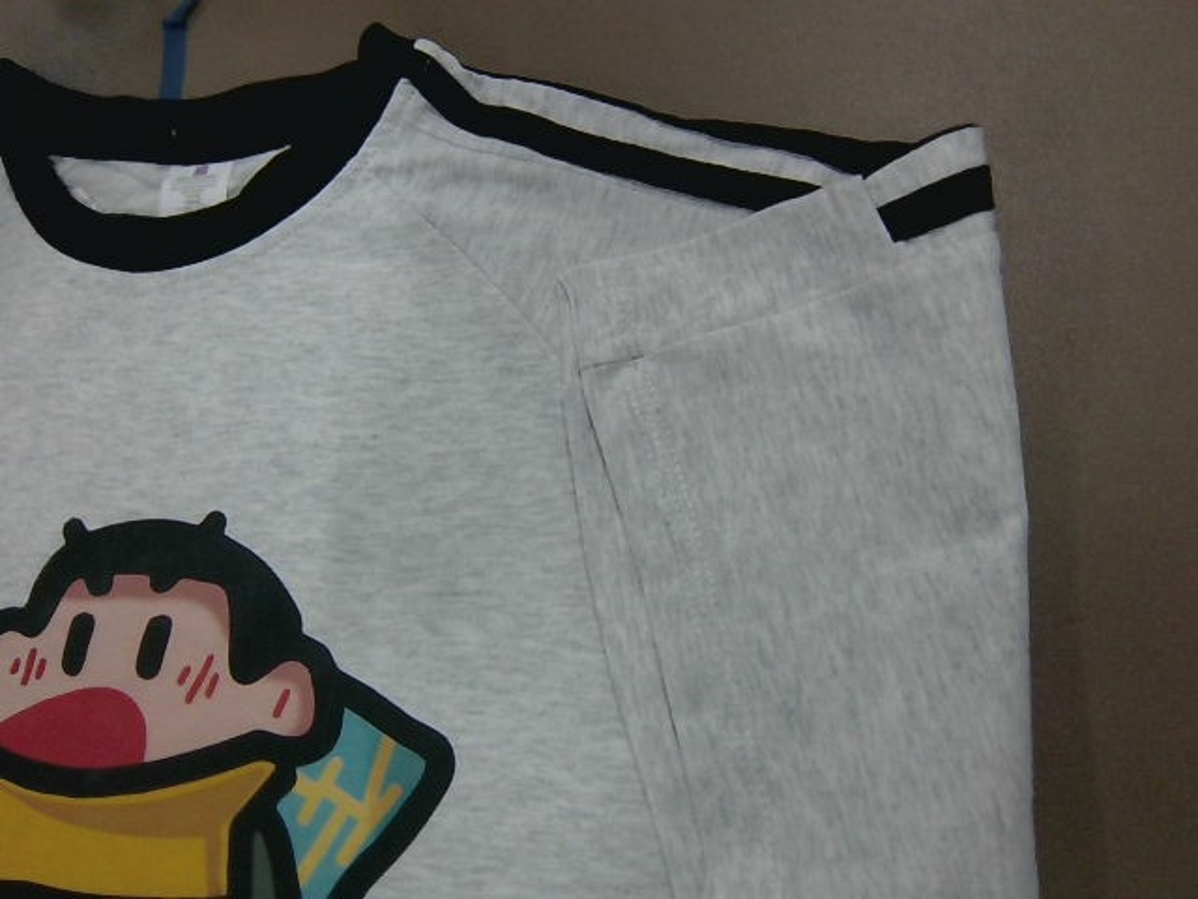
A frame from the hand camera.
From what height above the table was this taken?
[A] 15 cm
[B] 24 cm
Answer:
[B]
